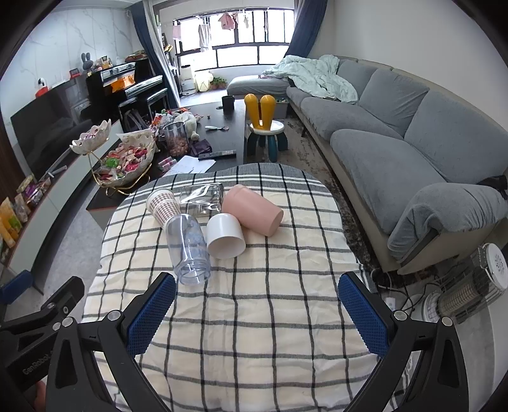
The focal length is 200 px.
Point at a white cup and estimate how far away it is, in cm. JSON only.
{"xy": [224, 236], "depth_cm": 31.7}
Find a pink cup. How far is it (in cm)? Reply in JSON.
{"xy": [256, 213], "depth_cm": 35.6}
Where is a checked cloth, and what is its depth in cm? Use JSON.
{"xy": [263, 338], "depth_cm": 26.2}
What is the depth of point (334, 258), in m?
0.35
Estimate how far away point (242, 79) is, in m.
2.15
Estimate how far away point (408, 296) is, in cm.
68.8
